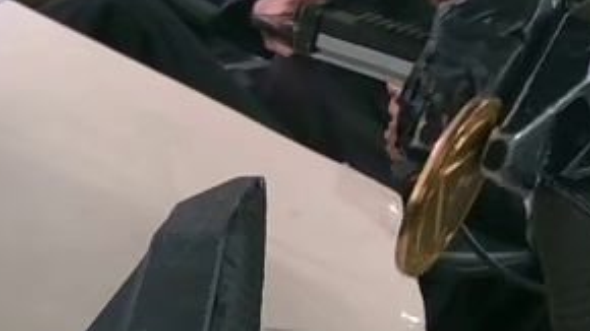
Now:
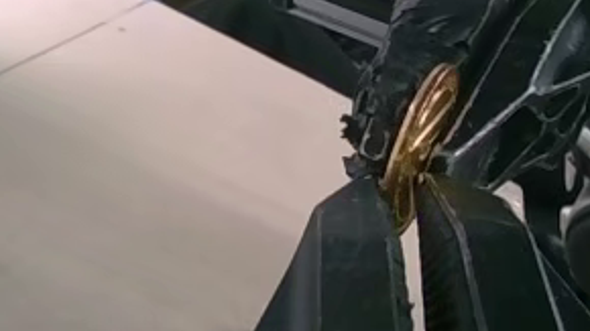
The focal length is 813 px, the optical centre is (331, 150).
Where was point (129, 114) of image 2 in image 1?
out of view
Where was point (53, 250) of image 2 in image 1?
out of view
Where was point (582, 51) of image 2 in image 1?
moved
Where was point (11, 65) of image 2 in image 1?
out of view
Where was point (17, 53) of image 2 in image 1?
out of view
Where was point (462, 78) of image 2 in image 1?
moved
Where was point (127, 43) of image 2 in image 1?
out of view
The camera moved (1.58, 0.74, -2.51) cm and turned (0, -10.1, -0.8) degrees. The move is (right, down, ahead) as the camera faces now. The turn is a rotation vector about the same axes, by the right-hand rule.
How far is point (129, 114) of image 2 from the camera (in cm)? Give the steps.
In image 1: out of view, so can't triangulate
Depth by eye ≈ 52.7 cm
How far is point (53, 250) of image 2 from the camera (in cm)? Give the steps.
In image 1: out of view, so can't triangulate
Depth by eye ≈ 37.9 cm
